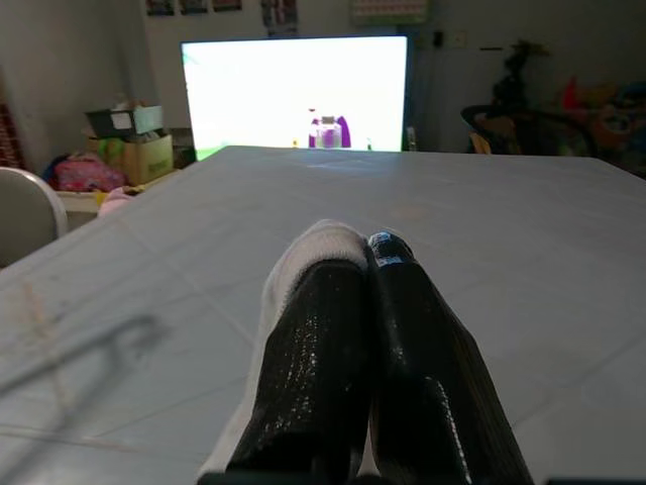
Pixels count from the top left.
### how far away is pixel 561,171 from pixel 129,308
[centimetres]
84.9 cm

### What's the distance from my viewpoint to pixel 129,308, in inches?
12.7 in

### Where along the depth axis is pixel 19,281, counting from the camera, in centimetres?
38.3 cm

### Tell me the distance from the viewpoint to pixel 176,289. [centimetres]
34.7 cm

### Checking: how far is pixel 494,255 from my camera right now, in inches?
15.6 in

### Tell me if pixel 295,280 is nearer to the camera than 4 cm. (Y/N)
N

